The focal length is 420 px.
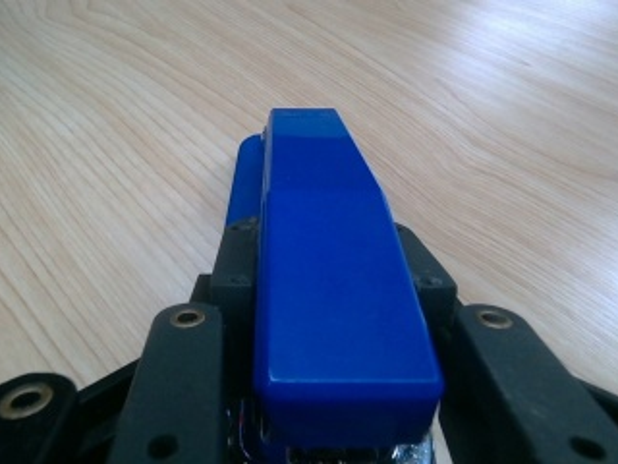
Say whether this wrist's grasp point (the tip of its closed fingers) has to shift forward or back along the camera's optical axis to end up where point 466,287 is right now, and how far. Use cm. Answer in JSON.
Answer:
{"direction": "forward", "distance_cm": 3.2}

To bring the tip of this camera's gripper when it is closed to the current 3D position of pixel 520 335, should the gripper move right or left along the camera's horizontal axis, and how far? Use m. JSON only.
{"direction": "right", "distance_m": 0.033}

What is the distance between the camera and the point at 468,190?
17.6 centimetres

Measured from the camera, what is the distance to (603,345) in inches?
5.35

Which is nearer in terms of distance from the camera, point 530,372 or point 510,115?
point 530,372

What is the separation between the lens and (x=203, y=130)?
0.186 metres

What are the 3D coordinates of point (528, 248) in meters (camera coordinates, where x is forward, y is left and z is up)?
(0.159, -0.080, -0.006)

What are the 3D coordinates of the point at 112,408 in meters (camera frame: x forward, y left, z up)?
(0.066, 0.032, -0.029)

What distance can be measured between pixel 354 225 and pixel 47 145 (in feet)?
0.497

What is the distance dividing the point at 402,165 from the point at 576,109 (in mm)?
109

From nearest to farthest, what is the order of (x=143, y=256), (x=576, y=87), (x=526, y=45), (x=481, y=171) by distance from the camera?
(x=143, y=256) < (x=481, y=171) < (x=576, y=87) < (x=526, y=45)

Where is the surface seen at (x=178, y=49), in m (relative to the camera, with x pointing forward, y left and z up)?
(0.231, 0.073, 0.103)

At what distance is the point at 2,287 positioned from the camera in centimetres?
12.8

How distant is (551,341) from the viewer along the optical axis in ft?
0.442

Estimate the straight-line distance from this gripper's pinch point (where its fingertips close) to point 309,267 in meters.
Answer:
0.036

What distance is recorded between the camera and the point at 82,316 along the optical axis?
125 mm

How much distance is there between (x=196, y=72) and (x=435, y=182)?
13.4 cm

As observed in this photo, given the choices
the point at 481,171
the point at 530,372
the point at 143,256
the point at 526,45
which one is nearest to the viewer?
the point at 530,372

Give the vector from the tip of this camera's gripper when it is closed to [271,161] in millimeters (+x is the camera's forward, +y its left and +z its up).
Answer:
(0, 11, 25)

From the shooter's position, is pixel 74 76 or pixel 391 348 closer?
pixel 391 348

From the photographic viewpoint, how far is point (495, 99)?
22.2cm

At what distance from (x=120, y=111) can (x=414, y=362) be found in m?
0.181

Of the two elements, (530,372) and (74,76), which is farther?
(74,76)

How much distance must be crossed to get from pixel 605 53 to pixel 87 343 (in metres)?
0.317

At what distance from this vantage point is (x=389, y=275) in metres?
0.077

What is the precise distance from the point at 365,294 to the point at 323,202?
0.092 feet

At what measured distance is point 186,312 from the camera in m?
0.072
